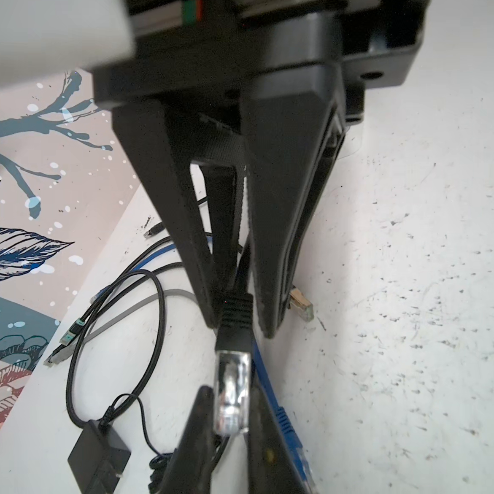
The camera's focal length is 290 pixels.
Q: Advance the TCP 4 cm along its approach direction: would it remain short of the small black wall adapter at (99,456)? Write 1 for yes and 0 for no.
A: 1
Q: Need to know: does aligning with the small black wall adapter at (99,456) require a leftward move of the jaws? Write 1 for yes and 0 for no.
A: 1
